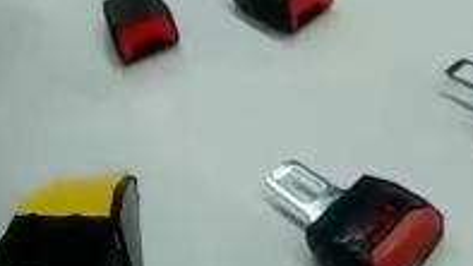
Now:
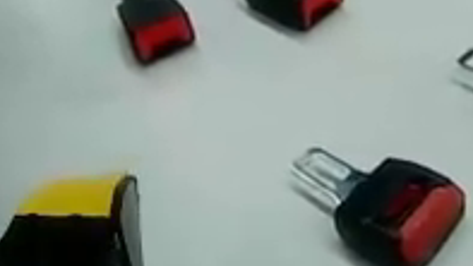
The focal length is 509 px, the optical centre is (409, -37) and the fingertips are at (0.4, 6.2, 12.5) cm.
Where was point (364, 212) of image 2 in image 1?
[337, 232]
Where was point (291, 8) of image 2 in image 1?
[278, 10]
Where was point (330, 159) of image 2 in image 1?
[306, 172]
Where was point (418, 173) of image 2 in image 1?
[395, 194]
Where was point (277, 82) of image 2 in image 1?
[261, 87]
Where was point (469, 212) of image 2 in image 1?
[448, 234]
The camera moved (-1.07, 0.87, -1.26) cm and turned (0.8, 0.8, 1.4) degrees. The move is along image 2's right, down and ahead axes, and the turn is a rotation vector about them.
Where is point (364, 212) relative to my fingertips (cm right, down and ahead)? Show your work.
In image 1: (337, 232)
Lens distortion: too large to triangulate
Depth by eye ≈ 21.1 cm
Right of the camera ≈ -2.1 cm
Down from the camera ≈ 11.4 cm
Offset = (right, down, depth) − fingertips = (-2.1, 11.4, 21.1) − (0.4, 6.2, 12.5) = (-2.5, 5.2, 8.6) cm
Between the fingers? no
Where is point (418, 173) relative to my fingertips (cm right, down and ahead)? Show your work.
In image 1: (395, 194)
Lens distortion: too large to triangulate
Depth by eye ≈ 23.0 cm
Right of the camera ≈ 0.4 cm
Down from the camera ≈ 10.1 cm
Offset = (right, down, depth) − fingertips = (0.4, 10.1, 23.0) − (0.4, 6.2, 12.5) = (0.0, 3.9, 10.5) cm
Between the fingers? no
